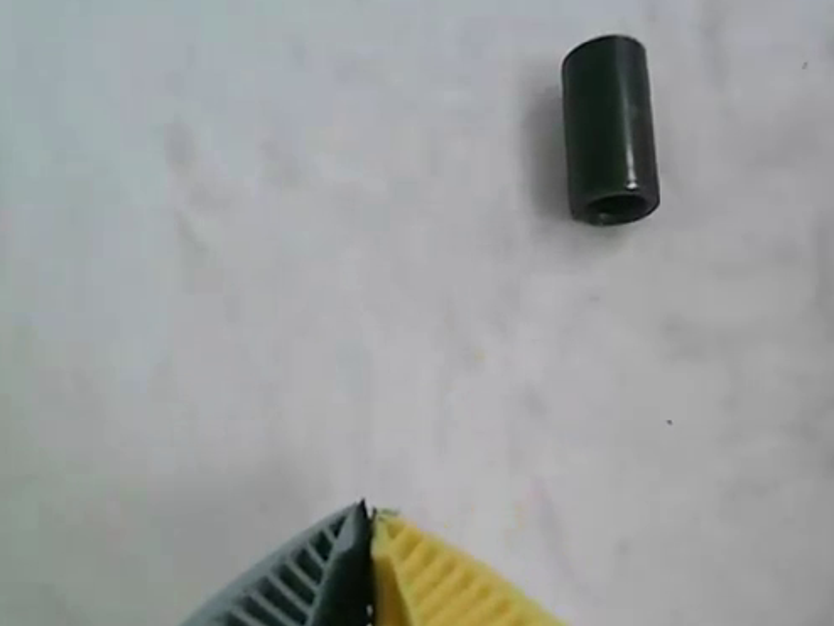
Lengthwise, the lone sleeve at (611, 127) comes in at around 4.1 cm.
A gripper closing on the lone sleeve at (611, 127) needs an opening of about 1.9 cm.
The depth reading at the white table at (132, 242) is 17.3 cm.
